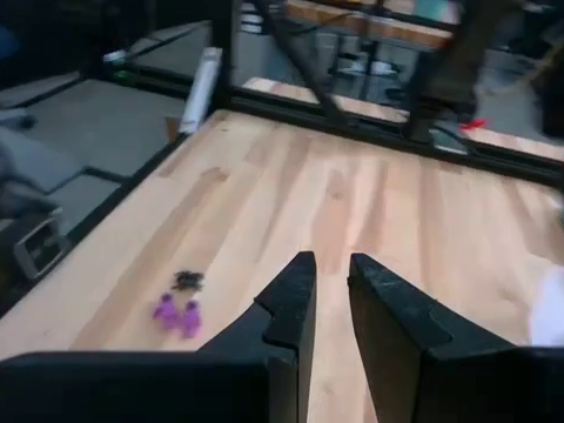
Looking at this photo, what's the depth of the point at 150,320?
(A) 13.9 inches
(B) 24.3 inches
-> (A)
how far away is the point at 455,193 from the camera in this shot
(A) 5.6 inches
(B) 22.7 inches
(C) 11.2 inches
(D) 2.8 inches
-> (B)
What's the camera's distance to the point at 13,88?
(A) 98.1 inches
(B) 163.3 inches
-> (A)
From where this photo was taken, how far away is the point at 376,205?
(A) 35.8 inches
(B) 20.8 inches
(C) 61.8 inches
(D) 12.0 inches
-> (B)
